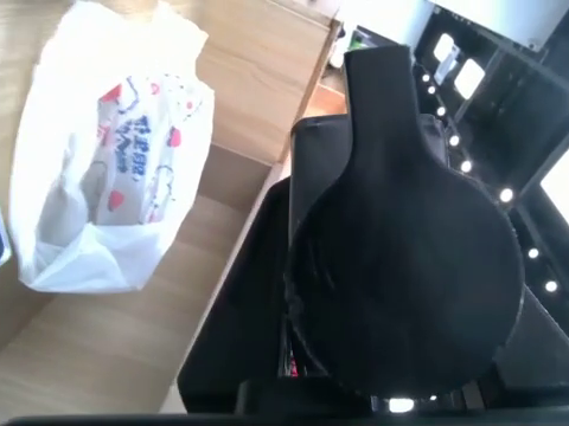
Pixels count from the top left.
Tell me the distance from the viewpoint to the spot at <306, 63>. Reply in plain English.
The z-distance from the camera to the spot at <306, 63> is 31.4 in.
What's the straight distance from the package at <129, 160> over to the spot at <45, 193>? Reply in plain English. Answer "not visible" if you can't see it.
distance from the package at <129, 160> to the spot at <45, 193> is roughly 5.5 in
